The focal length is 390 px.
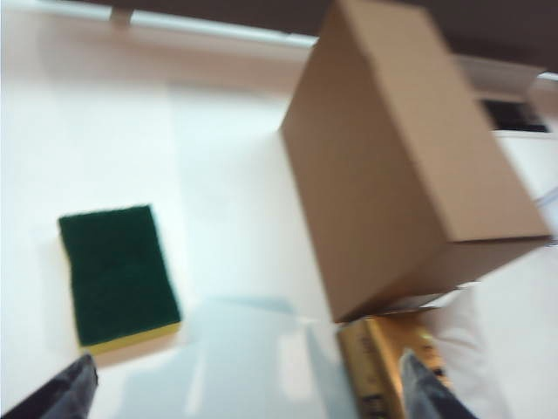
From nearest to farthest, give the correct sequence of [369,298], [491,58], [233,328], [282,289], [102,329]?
1. [102,329]
2. [369,298]
3. [233,328]
4. [282,289]
5. [491,58]

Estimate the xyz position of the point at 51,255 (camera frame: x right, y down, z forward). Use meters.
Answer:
(-0.184, 0.035, 0.311)

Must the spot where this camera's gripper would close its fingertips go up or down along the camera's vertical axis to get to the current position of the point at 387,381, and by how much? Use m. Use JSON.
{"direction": "down", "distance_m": 0.090}

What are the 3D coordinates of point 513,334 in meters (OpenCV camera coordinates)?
(0.248, 0.135, 0.434)

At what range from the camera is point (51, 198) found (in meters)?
0.334

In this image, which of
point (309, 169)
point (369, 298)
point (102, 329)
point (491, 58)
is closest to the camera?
point (102, 329)

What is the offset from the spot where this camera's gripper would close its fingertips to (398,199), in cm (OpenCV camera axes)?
(8.5, -4.6, 17.5)

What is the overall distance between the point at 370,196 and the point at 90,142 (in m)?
0.266

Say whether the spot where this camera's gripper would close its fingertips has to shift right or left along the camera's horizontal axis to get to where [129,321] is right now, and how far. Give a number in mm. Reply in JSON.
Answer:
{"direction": "left", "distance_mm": 101}

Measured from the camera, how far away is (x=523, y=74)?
2.285ft

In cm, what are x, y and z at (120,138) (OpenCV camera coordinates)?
(-16.2, -7.1, 38.9)

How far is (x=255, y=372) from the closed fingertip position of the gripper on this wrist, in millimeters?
242

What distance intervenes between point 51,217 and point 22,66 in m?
0.178

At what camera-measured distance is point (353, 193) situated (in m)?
0.322

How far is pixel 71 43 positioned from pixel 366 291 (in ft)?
1.322

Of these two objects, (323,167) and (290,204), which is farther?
(290,204)

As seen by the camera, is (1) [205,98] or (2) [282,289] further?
(1) [205,98]

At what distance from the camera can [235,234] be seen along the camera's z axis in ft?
1.240

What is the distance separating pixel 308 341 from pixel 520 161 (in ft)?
1.585

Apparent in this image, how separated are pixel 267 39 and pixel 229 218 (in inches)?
11.92

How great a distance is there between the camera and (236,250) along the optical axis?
0.369 metres

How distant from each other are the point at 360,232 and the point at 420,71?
0.443ft

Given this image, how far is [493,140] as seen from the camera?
29.3 centimetres

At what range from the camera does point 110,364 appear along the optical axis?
286 mm

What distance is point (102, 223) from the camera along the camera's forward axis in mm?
308

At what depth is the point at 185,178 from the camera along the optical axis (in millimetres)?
391

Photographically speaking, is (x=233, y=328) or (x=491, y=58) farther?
(x=491, y=58)
